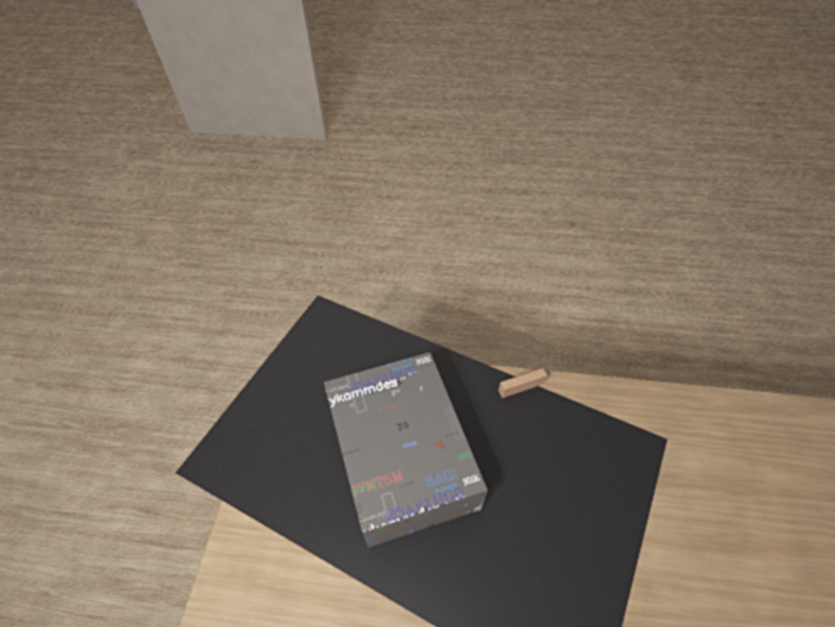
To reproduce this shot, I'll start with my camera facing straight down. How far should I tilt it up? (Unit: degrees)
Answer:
38 degrees
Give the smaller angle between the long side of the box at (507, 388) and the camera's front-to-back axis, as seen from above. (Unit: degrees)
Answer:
70 degrees
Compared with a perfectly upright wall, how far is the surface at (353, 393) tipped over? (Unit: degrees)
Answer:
90 degrees
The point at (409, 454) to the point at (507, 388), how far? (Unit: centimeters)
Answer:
17 cm
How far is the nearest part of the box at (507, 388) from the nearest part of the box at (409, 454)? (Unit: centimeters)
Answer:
8 cm
